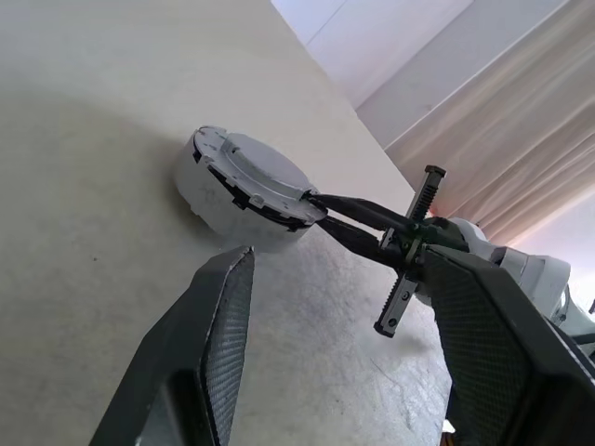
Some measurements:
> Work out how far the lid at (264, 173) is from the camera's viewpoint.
21.4 cm
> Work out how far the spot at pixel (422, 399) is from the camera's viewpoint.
28.5 cm
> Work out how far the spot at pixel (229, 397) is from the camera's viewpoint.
7.3 cm
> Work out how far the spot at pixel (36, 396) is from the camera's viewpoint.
11.7 cm
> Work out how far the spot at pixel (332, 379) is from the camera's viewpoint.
22.7 cm
